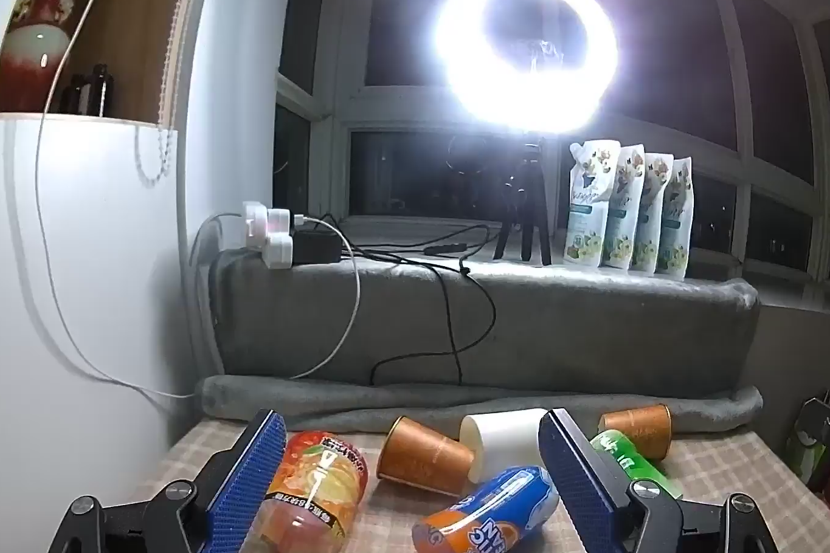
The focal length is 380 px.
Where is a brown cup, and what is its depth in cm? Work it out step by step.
Position in the image: (421, 458)
Edge pixels: (383, 445), (470, 466)
Size in the image = √((470 - 383)² + (466 - 445)²) = 89 px
True size ≈ 8.2 cm
Depth = focal length · true size / size in the image = 380 · 8.2 / 89 = 35.0 cm
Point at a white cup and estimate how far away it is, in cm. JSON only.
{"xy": [502, 441], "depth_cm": 33.7}
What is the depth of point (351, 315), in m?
0.445
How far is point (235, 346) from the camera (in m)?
0.471
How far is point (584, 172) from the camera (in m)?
0.570
